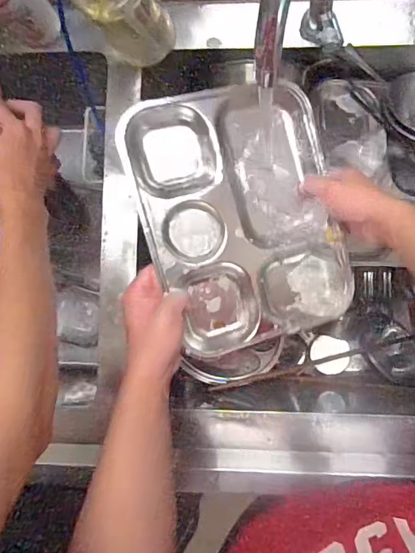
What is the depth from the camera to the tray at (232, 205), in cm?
55.5
